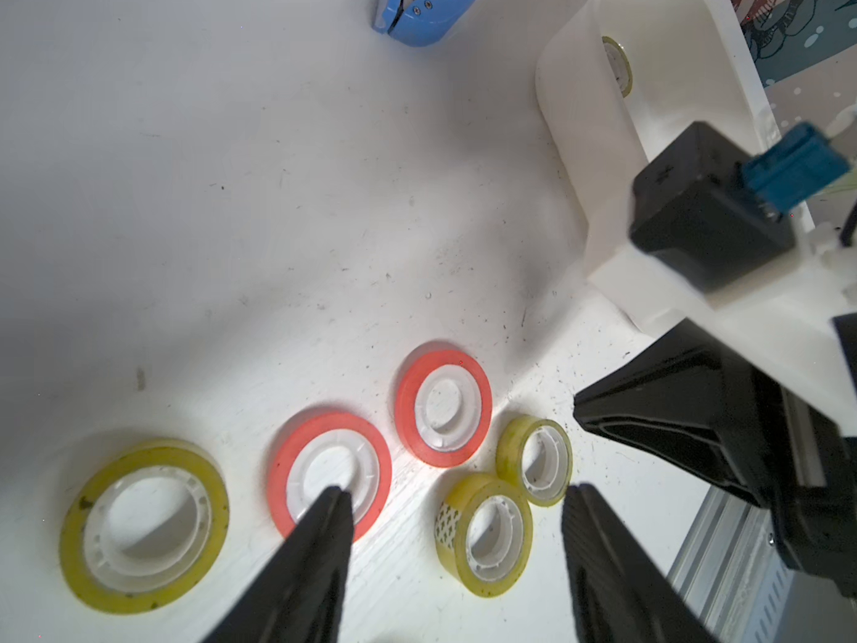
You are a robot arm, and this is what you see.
Q: What's the actual width across the yellowish roll located at (482, 521)? Measure in cm. Number only.
A: 5.3
Q: In this picture, how far from the camera is the yellowish roll located at (482, 521)? Measure in cm. Number only.
A: 22.5
